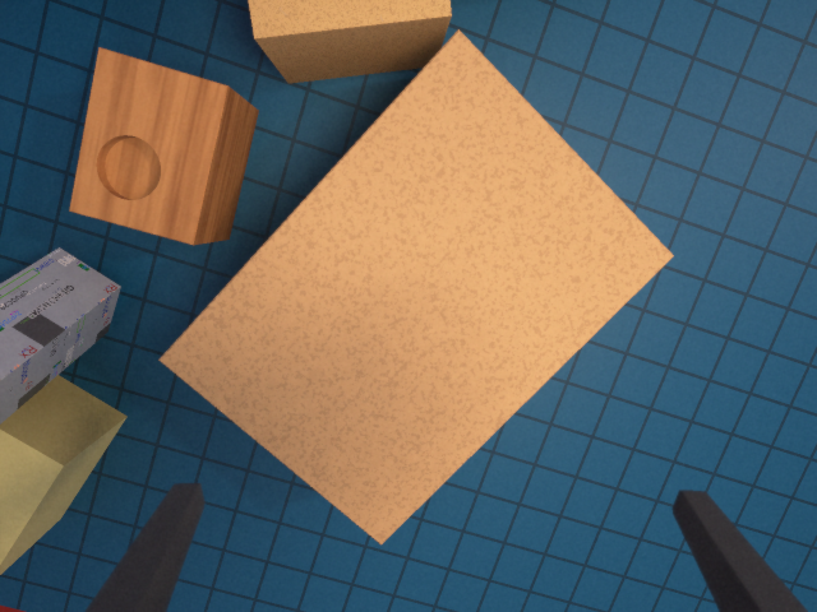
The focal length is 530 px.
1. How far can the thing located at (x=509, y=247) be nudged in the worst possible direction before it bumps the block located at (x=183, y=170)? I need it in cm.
About 3 centimetres.
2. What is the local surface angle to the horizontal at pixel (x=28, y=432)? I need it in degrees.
About 90°.
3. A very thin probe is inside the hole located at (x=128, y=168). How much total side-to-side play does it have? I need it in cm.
About 3 centimetres.
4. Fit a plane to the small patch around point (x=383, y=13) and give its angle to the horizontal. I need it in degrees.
About 0°.
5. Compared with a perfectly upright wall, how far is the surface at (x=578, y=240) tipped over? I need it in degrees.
About 90°.
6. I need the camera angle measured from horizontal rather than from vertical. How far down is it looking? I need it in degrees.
About 80°.
